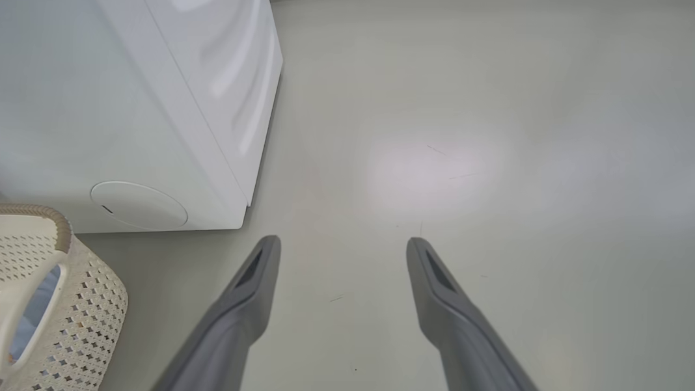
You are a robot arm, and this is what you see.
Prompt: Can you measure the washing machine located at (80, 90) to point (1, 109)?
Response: ~8.4 cm

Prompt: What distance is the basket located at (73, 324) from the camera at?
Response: ~27.9 cm

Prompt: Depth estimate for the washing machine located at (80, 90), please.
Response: ~22.8 cm

